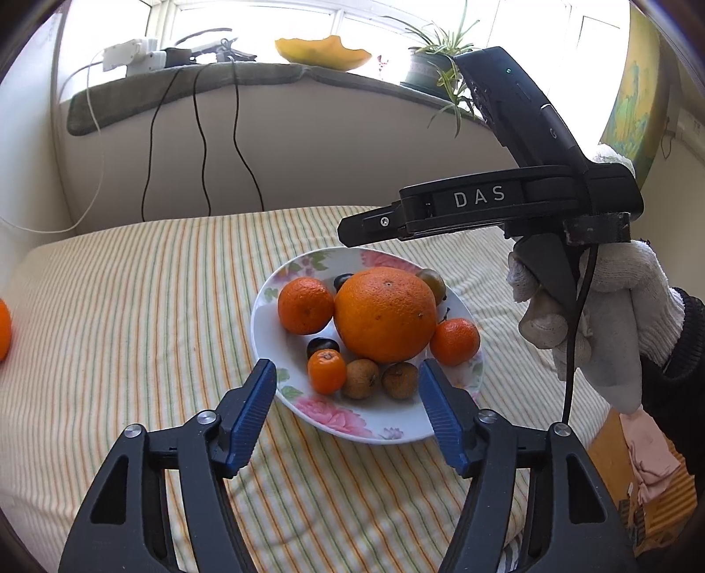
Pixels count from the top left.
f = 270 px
Seen from the camera, the spot at pixel (378, 459) lies at a depth of 15.1 centimeters.
From the spot at pixel (239, 452) to the spot at pixel (378, 459) it is 11.4 centimeters.
In camera coordinates, the spot at pixel (299, 283) has a depth of 17.7 centimeters.
